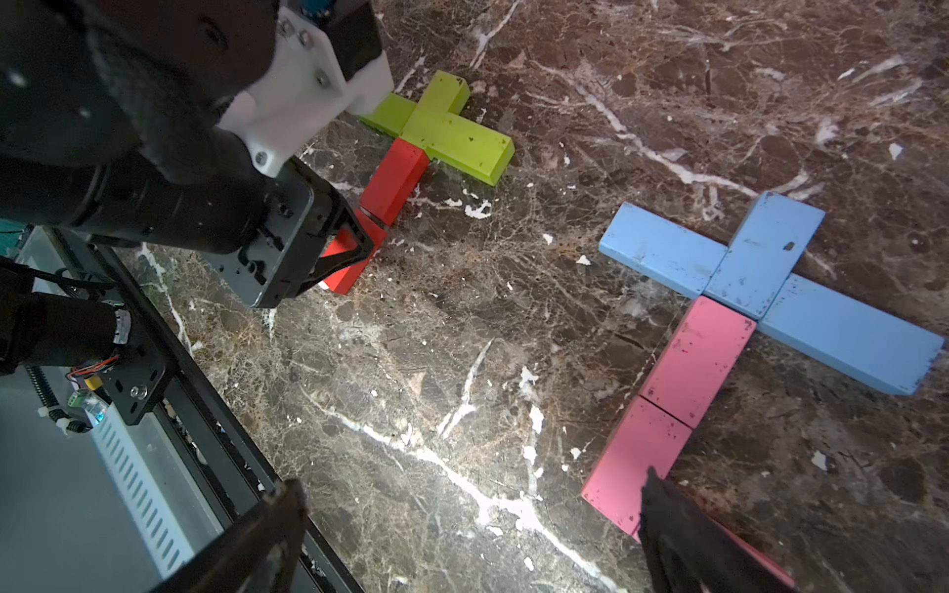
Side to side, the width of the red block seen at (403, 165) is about 0.034 metres.
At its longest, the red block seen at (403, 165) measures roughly 0.060 metres.
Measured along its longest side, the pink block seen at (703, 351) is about 0.060 metres.
